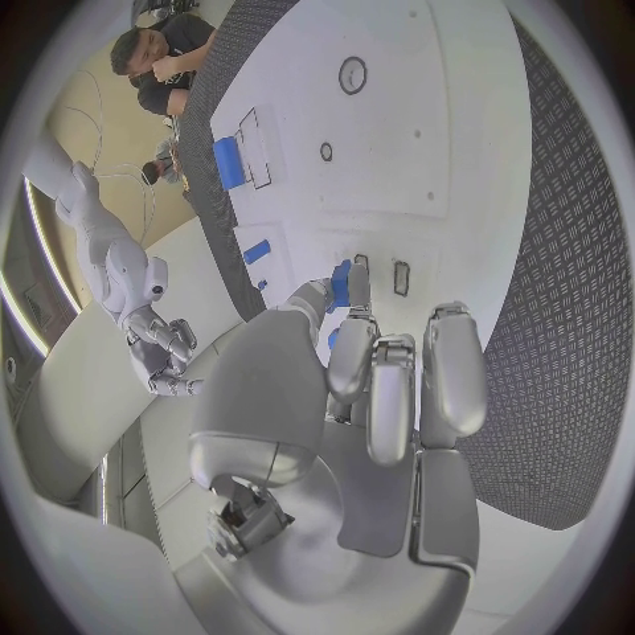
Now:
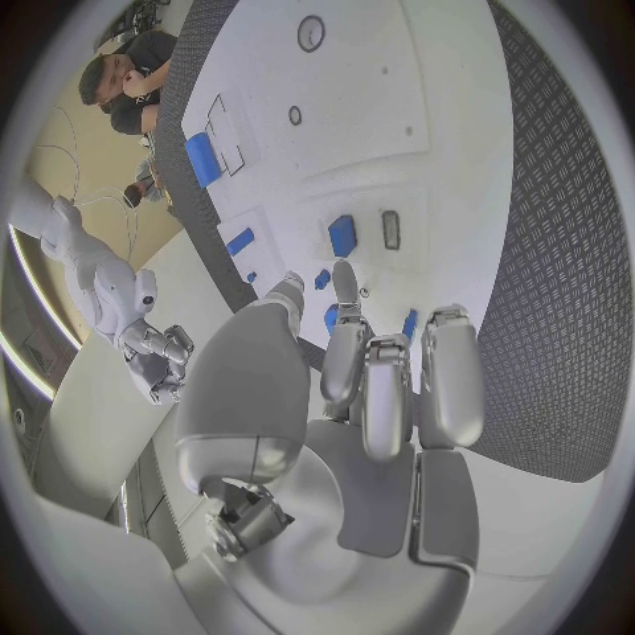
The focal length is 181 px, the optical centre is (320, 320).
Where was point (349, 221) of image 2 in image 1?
[364, 261]
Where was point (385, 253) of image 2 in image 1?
[393, 296]
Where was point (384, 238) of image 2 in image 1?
[394, 284]
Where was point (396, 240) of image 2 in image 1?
[404, 287]
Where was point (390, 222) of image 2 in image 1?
[401, 272]
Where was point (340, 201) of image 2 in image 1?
[358, 241]
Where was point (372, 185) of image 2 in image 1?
[389, 235]
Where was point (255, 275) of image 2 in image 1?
[266, 284]
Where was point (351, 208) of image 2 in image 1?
[367, 250]
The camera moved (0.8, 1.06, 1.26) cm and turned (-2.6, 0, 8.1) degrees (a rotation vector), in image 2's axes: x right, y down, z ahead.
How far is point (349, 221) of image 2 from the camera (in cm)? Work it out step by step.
In image 1: (364, 261)
Lens distortion: too large to triangulate
Depth ≈ 12.7 cm
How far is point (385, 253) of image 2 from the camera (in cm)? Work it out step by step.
In image 1: (393, 296)
Lens distortion: too large to triangulate
Depth ≈ 12.9 cm
